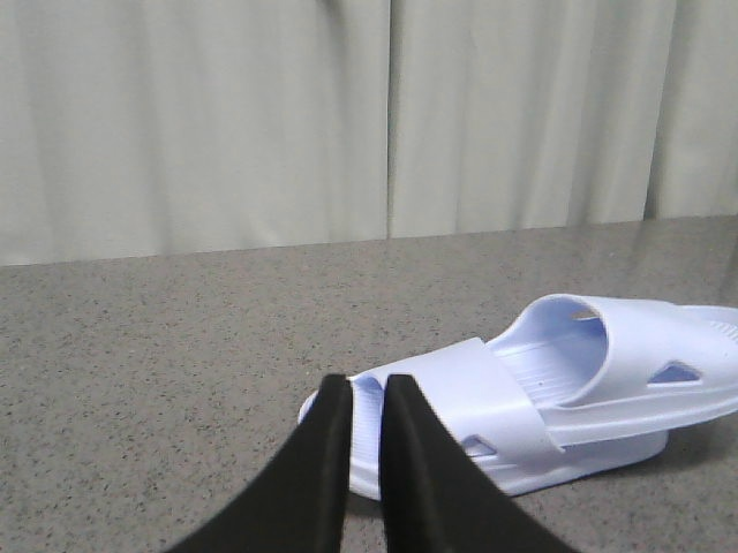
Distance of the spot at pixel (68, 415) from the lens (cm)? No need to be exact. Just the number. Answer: 37
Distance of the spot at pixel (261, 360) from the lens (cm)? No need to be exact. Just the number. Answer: 43
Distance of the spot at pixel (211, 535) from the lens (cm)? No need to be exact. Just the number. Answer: 6
